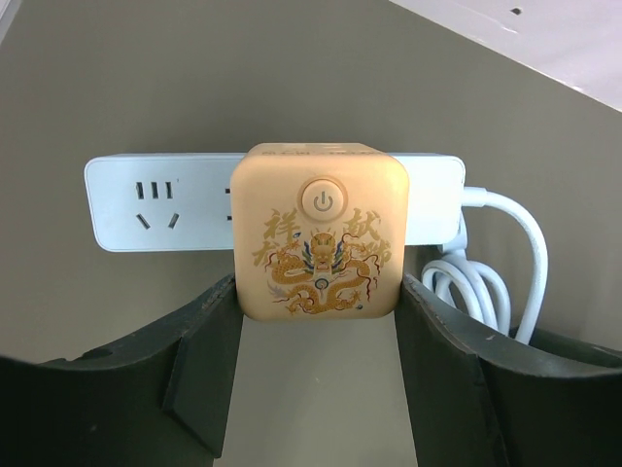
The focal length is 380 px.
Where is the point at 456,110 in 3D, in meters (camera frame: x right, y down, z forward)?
(0.105, -0.092, 0.282)

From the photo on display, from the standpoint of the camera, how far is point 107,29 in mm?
238

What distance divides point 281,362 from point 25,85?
8.95 inches

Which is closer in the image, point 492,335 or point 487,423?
point 487,423

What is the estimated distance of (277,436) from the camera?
23.0 centimetres

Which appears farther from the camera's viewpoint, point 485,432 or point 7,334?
point 7,334

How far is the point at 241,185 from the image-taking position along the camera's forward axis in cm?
11.7

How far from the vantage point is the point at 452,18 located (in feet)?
0.919

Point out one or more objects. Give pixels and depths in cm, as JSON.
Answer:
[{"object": "socket", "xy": [155, 205], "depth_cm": 17.0}, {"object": "orange plug", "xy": [320, 229], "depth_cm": 12.2}]

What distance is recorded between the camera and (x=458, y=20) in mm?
280

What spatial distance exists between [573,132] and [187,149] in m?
0.297

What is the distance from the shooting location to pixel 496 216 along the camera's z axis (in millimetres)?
279

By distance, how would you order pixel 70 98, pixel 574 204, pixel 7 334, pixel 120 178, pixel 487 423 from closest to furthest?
pixel 487 423 < pixel 120 178 < pixel 7 334 < pixel 70 98 < pixel 574 204

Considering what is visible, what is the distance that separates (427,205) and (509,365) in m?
0.132

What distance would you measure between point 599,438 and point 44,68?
297mm

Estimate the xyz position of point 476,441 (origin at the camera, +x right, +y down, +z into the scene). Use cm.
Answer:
(3.0, 3.9, 7.0)

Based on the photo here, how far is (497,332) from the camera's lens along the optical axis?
90 millimetres

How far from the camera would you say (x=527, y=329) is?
0.761 feet
